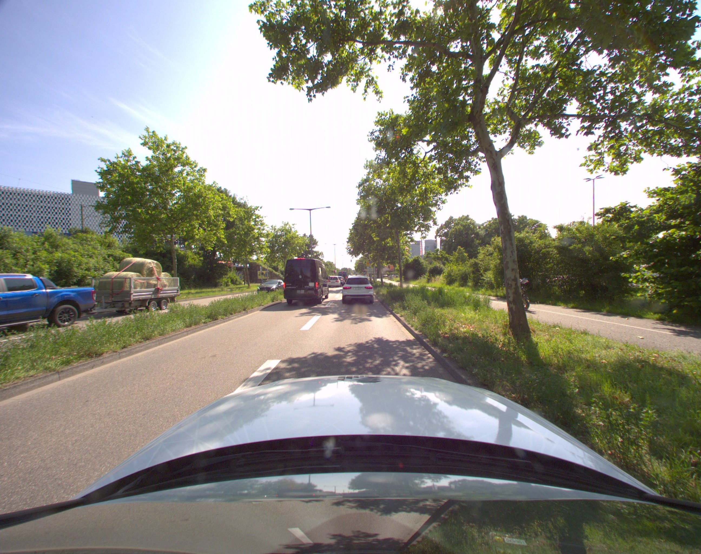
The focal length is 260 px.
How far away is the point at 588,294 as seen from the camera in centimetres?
1206

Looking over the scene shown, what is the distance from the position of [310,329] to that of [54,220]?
378 ft

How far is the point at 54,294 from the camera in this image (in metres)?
8.79

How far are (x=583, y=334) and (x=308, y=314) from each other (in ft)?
29.0

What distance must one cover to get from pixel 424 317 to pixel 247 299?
28.3 feet

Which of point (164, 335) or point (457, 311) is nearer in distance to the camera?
point (164, 335)

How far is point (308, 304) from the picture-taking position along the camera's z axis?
14.6 metres

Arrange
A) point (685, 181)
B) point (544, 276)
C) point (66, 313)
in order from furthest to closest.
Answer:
point (544, 276) → point (66, 313) → point (685, 181)

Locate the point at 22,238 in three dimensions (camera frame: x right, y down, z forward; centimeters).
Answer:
(-3059, -331, 2410)

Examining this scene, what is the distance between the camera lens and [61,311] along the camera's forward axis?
29.5 feet

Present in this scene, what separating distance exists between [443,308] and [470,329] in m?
3.76

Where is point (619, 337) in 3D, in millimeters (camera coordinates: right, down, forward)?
(5925, 1384, 5888)

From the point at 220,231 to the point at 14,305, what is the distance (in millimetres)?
14617

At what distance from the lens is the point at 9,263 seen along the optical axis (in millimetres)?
19637

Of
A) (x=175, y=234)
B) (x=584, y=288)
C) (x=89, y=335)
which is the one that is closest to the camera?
(x=89, y=335)

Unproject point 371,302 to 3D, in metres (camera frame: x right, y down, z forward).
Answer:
(0.90, 1.50, 15.05)

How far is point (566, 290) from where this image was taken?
1388 cm

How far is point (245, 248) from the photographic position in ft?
105

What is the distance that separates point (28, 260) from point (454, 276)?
1482 inches

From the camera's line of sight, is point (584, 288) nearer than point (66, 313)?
No

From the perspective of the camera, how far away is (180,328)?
7.07 m

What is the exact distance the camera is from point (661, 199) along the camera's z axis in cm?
777
